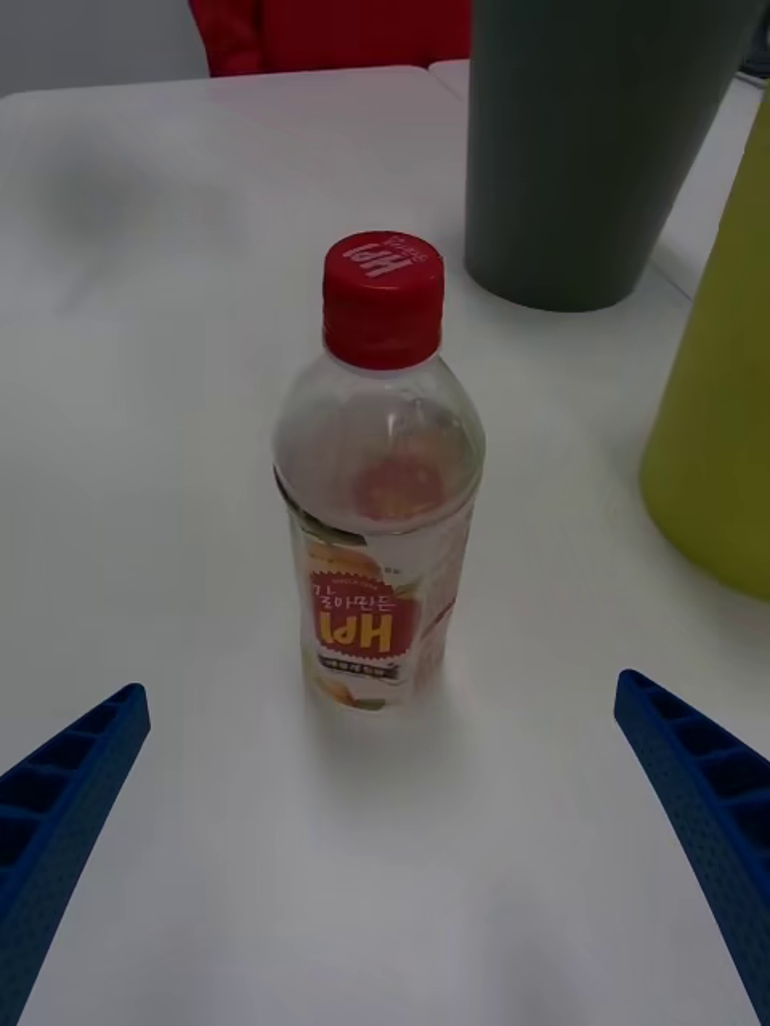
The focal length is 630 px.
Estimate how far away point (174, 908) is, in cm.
23.9
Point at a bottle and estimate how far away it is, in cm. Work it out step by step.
Position in the image: (377, 468)
Edge pixels: (275, 449), (474, 490)
Apparent size = √((474 − 275)² + (490 − 449)²) = 203 px
Physical size ≈ 6.1 cm
Depth = focal length × physical size ÷ apparent size = 630 × 6.1 ÷ 203 = 18.9 cm
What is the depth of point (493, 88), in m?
0.425
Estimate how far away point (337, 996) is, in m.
0.224
